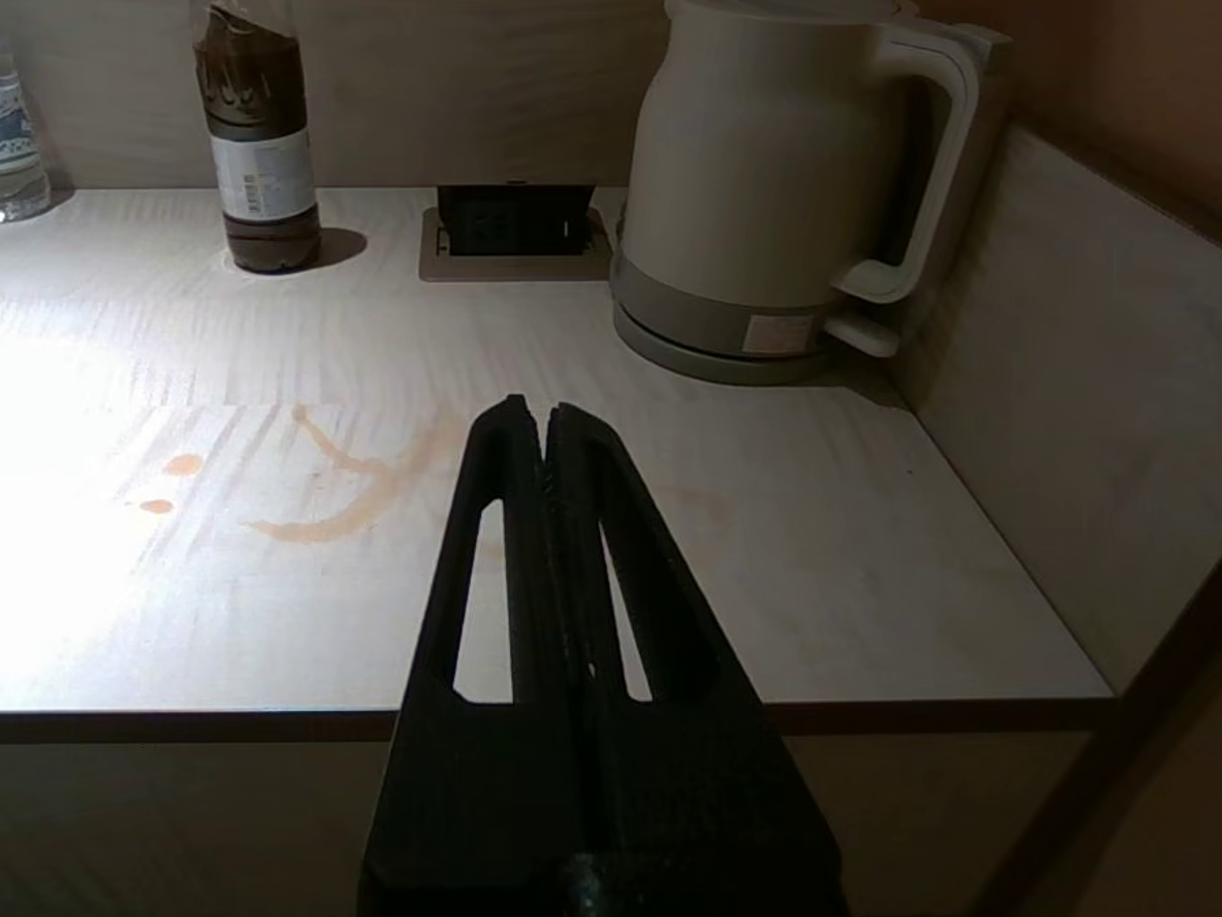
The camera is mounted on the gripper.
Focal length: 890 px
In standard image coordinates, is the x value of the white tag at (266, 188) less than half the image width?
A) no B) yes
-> B)
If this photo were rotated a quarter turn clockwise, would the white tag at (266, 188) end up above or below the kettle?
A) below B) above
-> B)
